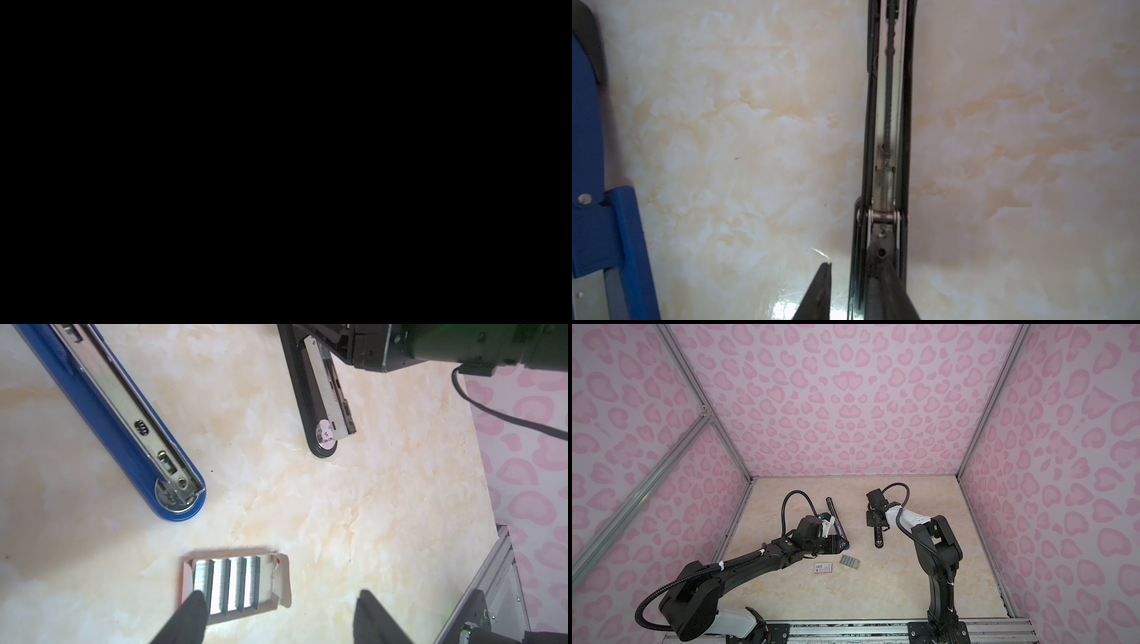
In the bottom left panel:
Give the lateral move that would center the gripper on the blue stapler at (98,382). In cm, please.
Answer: 9.5 cm left
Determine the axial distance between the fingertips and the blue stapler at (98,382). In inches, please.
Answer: 3.1 in
